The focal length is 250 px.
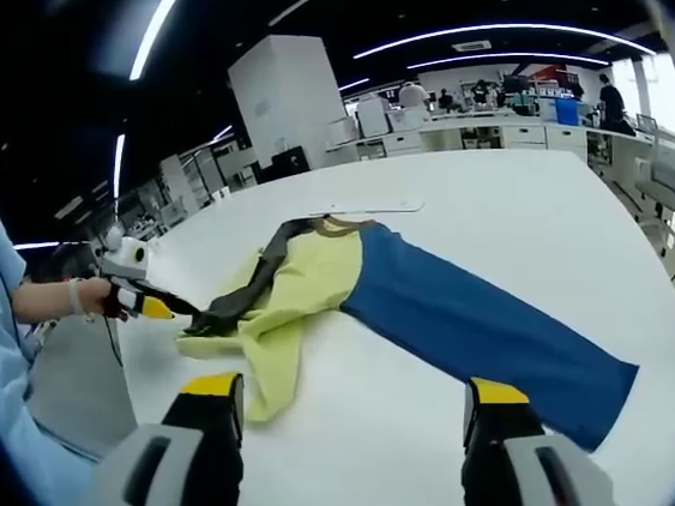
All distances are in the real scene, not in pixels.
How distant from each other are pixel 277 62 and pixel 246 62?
63.8 centimetres

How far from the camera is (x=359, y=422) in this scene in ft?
0.553

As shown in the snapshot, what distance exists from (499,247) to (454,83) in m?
6.522

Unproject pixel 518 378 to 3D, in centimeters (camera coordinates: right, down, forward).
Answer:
(14.2, 9.9, 14.4)

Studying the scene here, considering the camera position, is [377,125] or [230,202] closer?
[230,202]

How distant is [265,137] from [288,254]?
328.0 cm

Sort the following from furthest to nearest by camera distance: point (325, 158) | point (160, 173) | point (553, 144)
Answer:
1. point (160, 173)
2. point (325, 158)
3. point (553, 144)

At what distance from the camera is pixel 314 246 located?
0.462 metres

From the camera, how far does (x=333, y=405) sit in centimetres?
18.9

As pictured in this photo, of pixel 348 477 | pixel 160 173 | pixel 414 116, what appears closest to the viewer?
pixel 348 477

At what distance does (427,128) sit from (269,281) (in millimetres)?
2292

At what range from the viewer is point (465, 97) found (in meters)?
4.579

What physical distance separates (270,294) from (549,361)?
0.358 meters

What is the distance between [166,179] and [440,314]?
6342 mm

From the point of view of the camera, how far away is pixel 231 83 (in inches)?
116.50

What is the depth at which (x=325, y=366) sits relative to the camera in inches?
9.10

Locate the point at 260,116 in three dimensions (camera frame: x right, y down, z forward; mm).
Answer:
(-1075, -1878, 3017)

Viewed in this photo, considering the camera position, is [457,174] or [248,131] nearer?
[457,174]

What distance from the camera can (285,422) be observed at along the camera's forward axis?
7.27 inches

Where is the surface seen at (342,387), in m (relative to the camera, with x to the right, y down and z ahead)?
(0.003, 0.121, 0.204)

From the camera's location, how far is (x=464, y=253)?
31.3cm

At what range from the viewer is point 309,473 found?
13.7 centimetres

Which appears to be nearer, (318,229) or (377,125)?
(318,229)
